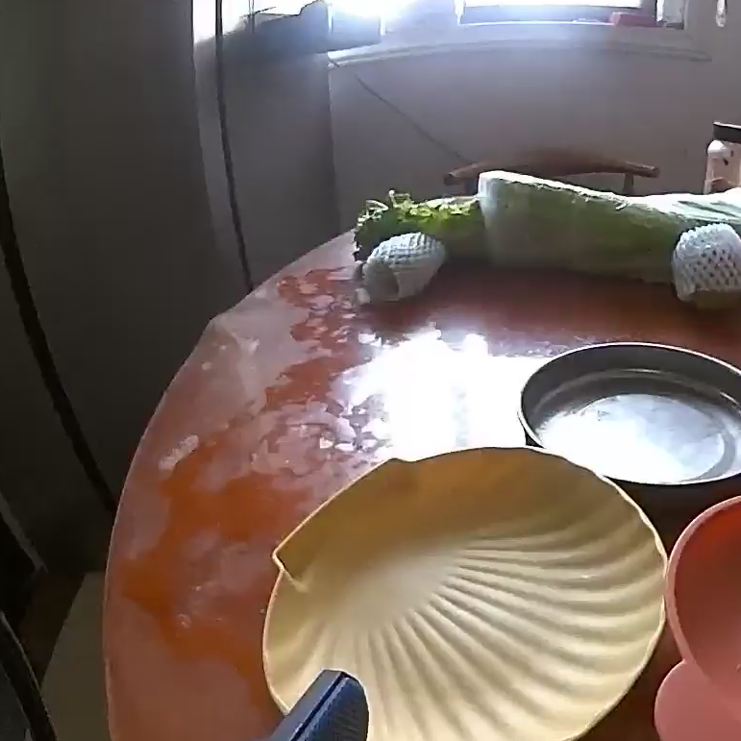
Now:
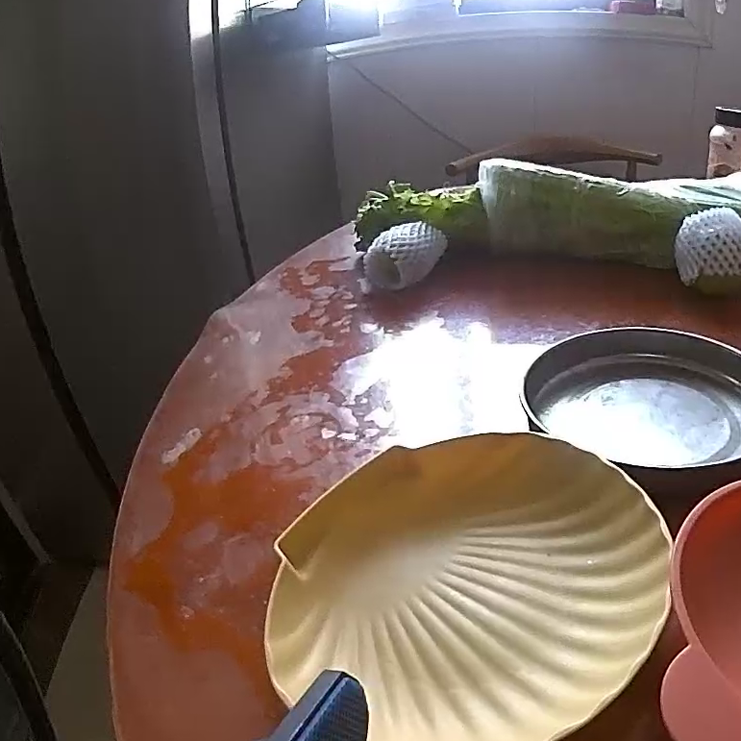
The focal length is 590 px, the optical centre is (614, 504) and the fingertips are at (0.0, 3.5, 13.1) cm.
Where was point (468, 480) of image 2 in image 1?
[465, 493]
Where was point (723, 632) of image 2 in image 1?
[716, 647]
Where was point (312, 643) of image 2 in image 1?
[309, 654]
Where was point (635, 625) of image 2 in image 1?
[630, 639]
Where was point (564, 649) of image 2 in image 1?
[559, 662]
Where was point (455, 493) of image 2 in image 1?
[451, 506]
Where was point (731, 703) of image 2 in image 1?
[724, 716]
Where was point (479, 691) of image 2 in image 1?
[475, 704]
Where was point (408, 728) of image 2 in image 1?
[405, 739]
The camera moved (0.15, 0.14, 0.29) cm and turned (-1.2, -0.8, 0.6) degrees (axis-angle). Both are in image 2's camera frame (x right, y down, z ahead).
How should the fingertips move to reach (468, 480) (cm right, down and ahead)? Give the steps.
Same point in image 1: (465, 493)
Lens distortion: small
Without the rotation = (465, 493) rotated by (1.2, 0.8, -0.6) degrees = (473, 482)
Disparity in x = 473 − 468 = 5 px, too small to triangulate
Depth by eye ≈ 24.8 cm
Right of the camera ≈ -6.3 cm
Down from the camera ≈ -1.0 cm
Offset = (right, down, depth) − fingertips = (-6.3, -1.0, 24.8) − (0.0, 3.5, 13.1) = (-6.3, -4.5, 11.7) cm
Would closing now pinch that exact spot? no
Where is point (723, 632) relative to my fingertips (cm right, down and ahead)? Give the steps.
Same point in image 1: (716, 647)
Lens distortion: small
Without the rotation = (716, 647) rotated by (1.2, 0.8, -0.6) degrees = (725, 633)
Disparity in x = 725 − 723 = 2 px, too small to triangulate
Depth by eye ≈ 20.3 cm
Right of the camera ≈ 3.8 cm
Down from the camera ≈ 4.6 cm
Offset = (right, down, depth) − fingertips = (3.8, 4.6, 20.3) − (0.0, 3.5, 13.1) = (3.8, 1.1, 7.2) cm
Would closing now pinch that exact spot? no
